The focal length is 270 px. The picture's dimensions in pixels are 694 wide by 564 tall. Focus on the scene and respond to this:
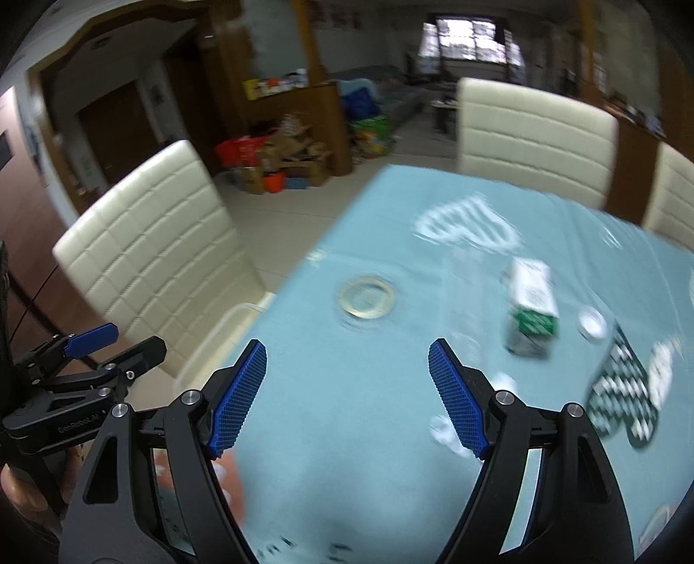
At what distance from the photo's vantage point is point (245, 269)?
67.2 centimetres

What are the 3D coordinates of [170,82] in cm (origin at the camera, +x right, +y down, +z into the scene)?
(-213.1, -237.3, 203.2)

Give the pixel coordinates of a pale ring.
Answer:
(366,297)

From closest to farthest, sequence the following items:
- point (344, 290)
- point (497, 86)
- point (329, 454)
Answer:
point (329, 454), point (344, 290), point (497, 86)

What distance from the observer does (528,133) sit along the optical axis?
0.421 meters

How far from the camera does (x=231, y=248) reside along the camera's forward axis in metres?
0.614

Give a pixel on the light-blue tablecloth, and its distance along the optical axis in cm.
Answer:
(347,347), 27.3 cm

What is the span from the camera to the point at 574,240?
308mm

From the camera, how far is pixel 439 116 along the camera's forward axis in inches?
102.17

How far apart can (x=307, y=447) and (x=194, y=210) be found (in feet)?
1.711

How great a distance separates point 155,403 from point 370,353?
54.84 inches

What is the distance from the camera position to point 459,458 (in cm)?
17.4

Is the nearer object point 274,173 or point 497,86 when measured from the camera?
point 497,86

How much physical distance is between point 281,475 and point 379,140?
8.582 ft

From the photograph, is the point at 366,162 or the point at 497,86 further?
the point at 366,162

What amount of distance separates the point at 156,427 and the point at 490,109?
0.672m

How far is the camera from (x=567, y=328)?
0.740 feet

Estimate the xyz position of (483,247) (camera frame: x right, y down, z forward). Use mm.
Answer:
(190, -44, 335)

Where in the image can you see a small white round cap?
(592,322)

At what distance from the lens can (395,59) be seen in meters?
4.059
